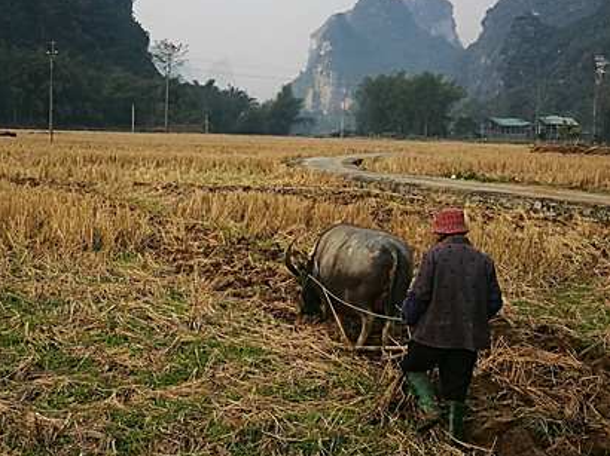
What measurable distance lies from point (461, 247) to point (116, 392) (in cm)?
220

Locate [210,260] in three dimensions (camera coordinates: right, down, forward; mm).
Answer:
(-1054, 361, 7400)

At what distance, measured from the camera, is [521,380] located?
4707 mm

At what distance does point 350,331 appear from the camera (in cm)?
558

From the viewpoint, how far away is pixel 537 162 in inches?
918

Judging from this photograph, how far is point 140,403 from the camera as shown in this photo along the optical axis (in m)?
3.92

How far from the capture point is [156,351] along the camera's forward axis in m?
4.71

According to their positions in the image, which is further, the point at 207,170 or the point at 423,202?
the point at 207,170

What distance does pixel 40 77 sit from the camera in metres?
64.5

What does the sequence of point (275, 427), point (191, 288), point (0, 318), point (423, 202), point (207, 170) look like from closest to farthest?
point (275, 427), point (0, 318), point (191, 288), point (423, 202), point (207, 170)

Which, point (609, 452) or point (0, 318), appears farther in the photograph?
point (0, 318)

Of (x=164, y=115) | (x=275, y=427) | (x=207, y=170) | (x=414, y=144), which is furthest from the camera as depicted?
(x=164, y=115)

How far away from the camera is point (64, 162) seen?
18597 mm

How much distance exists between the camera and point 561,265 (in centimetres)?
811

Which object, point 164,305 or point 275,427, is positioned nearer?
point 275,427

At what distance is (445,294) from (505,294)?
328 centimetres

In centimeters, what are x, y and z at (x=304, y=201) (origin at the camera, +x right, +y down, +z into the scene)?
(-3, -44, 1112)

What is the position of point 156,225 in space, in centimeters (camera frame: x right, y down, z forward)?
(-206, -4, 919)

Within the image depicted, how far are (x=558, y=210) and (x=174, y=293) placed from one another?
8.72 m

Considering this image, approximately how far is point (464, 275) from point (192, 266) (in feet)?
12.7

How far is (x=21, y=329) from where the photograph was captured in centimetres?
484

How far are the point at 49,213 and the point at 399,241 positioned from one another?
4831 millimetres

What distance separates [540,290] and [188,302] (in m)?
3.67
